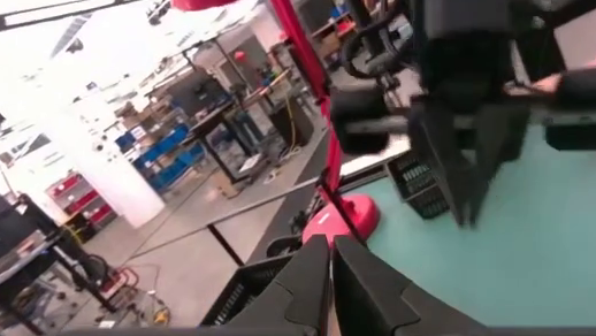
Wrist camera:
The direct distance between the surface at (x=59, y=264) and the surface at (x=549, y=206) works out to 3.67 m.
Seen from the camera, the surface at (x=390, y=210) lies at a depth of 0.62 m.
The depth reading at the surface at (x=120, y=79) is 4.78 m.
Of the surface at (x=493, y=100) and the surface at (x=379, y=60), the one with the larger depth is the surface at (x=379, y=60).
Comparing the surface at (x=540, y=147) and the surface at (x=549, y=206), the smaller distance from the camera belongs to the surface at (x=549, y=206).
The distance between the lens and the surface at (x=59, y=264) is 3.13 m.
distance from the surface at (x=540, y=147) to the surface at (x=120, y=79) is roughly 5.11 m
